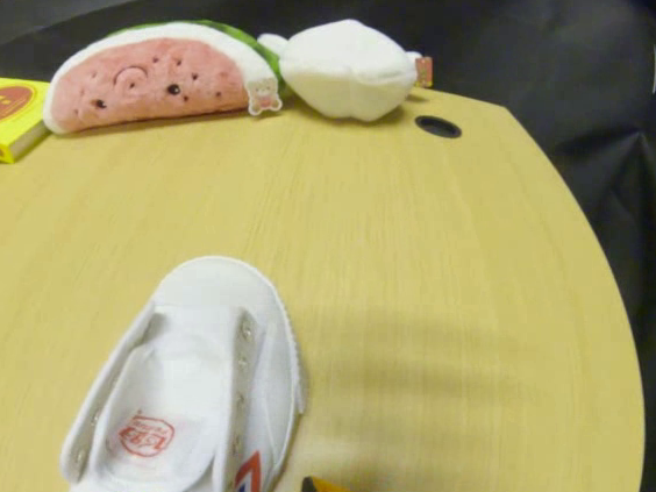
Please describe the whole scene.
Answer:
A light wood-coloured table with a curved edge stands in front of dark sheeting. A watermelon slice plush and a white plush sit along the far edge, with part of a yellow object at the left. A white shoe without laces is in the foreground, and a bit of something orange and black shows at the bottom edge.
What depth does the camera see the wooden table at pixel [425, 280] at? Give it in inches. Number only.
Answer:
10.0
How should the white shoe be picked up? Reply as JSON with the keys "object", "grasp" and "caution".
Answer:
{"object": "white shoe", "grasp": "pinch one side wall of the opening, with one finger inside the shoe and one outside", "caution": "grip gently so the soft fabric does not get crushed or slip"}
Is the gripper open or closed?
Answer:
The photo doesn't show enough of the gripper to tell whether it is open or closed.
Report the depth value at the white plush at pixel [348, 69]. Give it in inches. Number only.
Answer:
13.4
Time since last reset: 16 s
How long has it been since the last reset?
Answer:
It has been 16 seconds since the last reset.
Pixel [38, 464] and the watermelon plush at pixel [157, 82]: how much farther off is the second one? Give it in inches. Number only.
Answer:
8.7
